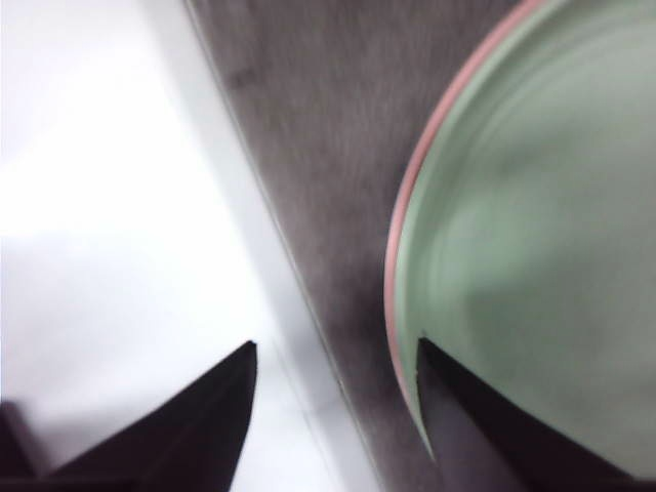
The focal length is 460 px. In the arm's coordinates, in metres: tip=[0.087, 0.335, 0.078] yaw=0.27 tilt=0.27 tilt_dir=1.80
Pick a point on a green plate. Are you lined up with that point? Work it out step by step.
Green plate: pixel (525, 274)
Going straight down, the gripper lands at: (336, 308)
Error right in the image ≈ 0.070 m
Error up in the image ≈ 0.015 m
Image right, in the arm's axes = (cos(yaw), sin(yaw)) = (cos(0.27), sin(0.27)) = (0.964, 0.267)
Image up, in the arm's axes = (-sin(yaw), cos(yaw)) = (-0.267, 0.964)
Move = error right · image right + error up · image up = 0.070 · (0.964, 0.267) + 0.015 · (-0.267, 0.964) = (0.063, 0.033) m
New position = tip + move = (0.087, 0.335) + (0.063, 0.033) = (0.150, 0.368) m
Length of the move = √(0.063² + 0.033²) = 0.071 m
Lined up (within 0.02 m)? 0.071 ≥ 0.02, so no
